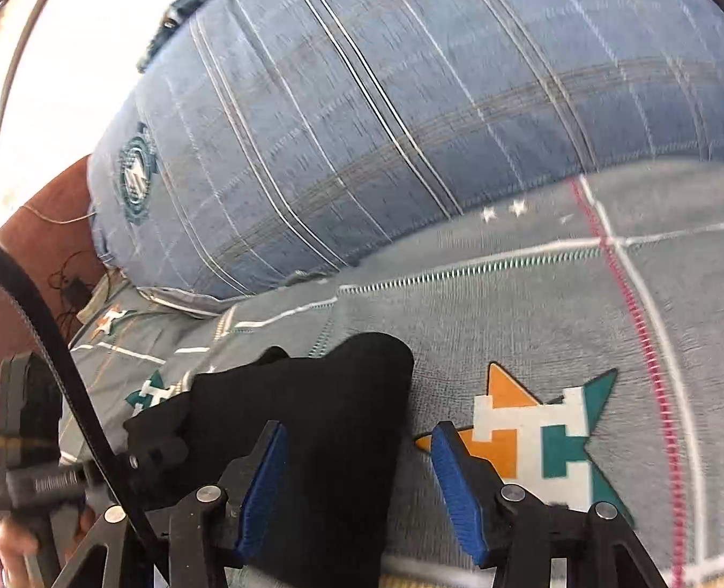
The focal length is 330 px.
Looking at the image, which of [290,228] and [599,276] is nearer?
[599,276]

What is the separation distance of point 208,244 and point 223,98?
206 millimetres

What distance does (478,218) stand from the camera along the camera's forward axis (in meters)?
0.298

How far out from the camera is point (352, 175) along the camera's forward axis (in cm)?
33.0

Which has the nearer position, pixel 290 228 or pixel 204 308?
pixel 290 228

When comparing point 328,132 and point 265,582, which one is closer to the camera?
point 265,582

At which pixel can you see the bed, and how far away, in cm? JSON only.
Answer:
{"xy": [512, 314], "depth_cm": 18.9}

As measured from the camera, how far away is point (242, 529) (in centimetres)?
5.9

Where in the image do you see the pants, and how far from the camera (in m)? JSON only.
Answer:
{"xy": [329, 447], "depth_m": 0.136}

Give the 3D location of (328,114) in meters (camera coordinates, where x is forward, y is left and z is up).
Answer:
(0.309, 0.033, 0.189)

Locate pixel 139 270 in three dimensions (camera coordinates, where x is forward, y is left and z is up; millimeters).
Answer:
(516, 410, 59)

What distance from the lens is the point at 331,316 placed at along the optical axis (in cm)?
29.0

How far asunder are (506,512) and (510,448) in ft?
0.253

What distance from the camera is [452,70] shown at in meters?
0.250

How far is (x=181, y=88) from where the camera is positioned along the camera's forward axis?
345 mm

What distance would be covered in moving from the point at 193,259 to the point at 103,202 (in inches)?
11.44

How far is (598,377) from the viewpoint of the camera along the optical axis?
127 mm

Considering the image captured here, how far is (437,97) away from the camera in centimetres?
26.7

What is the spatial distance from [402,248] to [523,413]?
8.92 inches
